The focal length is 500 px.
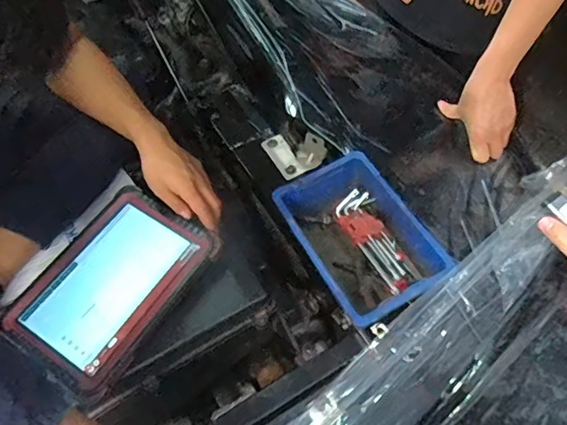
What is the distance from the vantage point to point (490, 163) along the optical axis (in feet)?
2.62

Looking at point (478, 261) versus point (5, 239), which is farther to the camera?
point (5, 239)

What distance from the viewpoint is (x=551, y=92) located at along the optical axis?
150.5 centimetres

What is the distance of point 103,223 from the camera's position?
0.73 meters

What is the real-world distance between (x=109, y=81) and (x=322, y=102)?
0.32 metres

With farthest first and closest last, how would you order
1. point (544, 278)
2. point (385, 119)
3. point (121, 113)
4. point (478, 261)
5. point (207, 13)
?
point (207, 13)
point (385, 119)
point (121, 113)
point (478, 261)
point (544, 278)

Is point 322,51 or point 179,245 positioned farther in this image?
point 322,51

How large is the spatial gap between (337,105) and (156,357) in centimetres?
46.3

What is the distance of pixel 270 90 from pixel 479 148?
0.36m

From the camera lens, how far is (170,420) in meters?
0.95

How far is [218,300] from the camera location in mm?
720

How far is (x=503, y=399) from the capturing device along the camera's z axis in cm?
48.1

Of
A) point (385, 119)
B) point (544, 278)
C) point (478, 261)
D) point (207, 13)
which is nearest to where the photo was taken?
point (544, 278)

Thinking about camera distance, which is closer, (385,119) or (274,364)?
(385,119)

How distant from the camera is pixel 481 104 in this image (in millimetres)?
757

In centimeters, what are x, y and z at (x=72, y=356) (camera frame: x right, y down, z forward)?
(-26.9, 18.4, 63.7)

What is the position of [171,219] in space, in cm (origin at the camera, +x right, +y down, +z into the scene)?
(-16.3, 1.1, 72.8)

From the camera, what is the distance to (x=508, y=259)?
24.08 inches

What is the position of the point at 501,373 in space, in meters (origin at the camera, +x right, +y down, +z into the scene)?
(0.218, 0.160, 0.499)

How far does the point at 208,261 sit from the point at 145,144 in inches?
7.35

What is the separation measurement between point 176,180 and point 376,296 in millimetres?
322

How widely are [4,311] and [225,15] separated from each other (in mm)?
580

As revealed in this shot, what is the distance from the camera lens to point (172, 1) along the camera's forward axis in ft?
3.52
